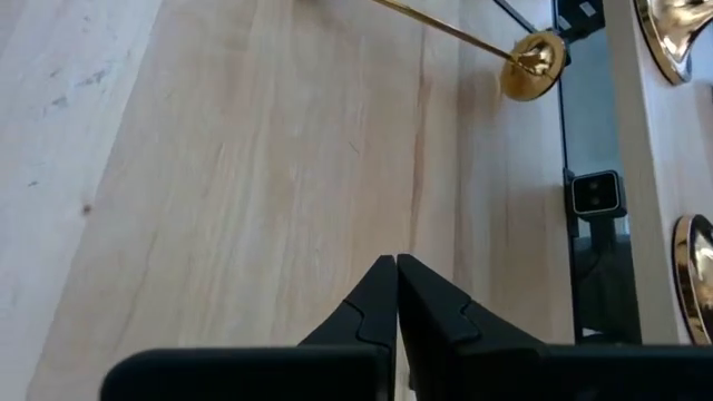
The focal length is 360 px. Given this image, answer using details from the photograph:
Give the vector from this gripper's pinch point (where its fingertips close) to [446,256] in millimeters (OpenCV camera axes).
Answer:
(59, 23, 176)

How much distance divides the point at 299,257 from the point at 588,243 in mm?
341

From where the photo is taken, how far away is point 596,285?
38.3cm

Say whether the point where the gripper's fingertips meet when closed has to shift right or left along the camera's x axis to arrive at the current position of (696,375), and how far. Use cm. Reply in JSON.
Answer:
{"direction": "right", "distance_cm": 2.3}

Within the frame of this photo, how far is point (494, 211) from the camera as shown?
13.09 inches

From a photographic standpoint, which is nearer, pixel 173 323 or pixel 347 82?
pixel 173 323

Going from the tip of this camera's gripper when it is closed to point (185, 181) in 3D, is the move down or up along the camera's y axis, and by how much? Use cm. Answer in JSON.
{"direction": "up", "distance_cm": 3.1}

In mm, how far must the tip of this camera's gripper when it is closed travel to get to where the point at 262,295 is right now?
111

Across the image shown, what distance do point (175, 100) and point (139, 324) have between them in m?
0.112

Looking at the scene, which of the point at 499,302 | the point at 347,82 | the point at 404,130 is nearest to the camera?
the point at 347,82

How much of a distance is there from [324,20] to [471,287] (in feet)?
0.774

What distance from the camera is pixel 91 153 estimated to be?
0.536ft

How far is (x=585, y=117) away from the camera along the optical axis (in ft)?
1.510

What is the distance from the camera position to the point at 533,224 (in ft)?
1.201

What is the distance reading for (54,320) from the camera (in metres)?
0.146

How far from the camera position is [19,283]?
0.142m

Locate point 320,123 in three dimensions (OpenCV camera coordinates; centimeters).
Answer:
(-2.6, -5.4, 23.9)

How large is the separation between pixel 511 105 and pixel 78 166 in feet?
1.240

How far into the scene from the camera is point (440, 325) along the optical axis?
0.065 m

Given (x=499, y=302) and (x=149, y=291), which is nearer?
(x=149, y=291)

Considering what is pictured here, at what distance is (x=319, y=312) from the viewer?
214 millimetres

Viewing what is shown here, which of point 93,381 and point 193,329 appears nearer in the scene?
point 93,381

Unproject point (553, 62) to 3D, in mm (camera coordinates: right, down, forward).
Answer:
(156, -113, 287)

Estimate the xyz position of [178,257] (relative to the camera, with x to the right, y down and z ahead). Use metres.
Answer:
(-0.089, 0.026, 0.176)

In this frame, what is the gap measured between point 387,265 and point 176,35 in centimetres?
18.2

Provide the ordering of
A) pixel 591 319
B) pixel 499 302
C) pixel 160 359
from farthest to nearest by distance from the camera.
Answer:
pixel 591 319 > pixel 499 302 > pixel 160 359

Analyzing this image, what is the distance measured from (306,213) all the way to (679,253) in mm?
181
